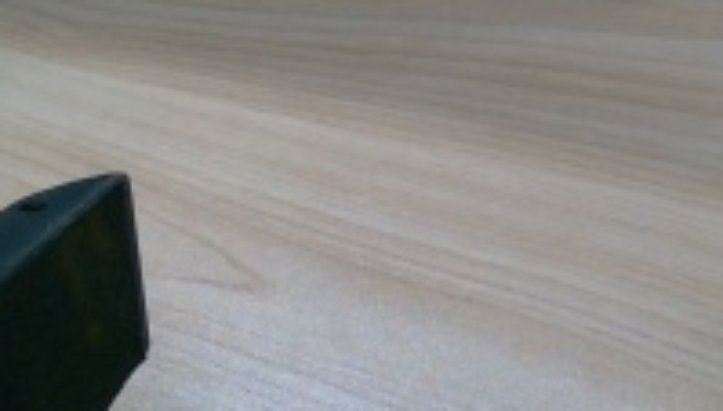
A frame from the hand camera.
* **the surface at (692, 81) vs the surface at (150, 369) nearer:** The surface at (150, 369).
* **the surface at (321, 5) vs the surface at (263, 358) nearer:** The surface at (263, 358).
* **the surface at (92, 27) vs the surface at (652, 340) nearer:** The surface at (652, 340).
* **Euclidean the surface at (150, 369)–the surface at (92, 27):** 16.8 cm.
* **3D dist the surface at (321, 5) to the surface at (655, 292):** 17.4 cm.
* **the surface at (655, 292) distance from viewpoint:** 17.2 cm.
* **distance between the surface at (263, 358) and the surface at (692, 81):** 15.8 cm.
